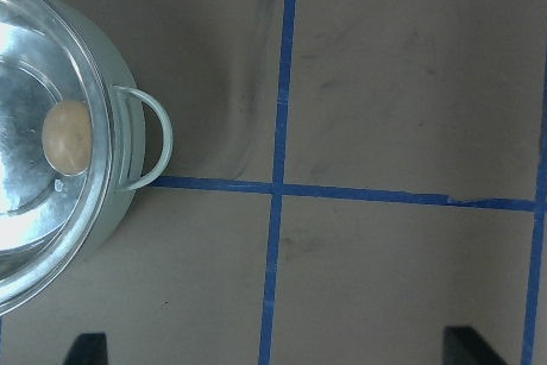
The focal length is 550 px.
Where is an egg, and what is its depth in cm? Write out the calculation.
Pixel: (67, 132)
Endpoints: (66, 100), (66, 174)
Apparent size = 174 - 100 = 74 px
Physical size ~ 5.6 cm
Depth = focal length * physical size / apparent size = 550 * 5.6 / 74 = 41.6 cm
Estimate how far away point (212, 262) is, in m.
0.494
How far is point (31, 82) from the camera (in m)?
0.452
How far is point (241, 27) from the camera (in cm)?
49.0
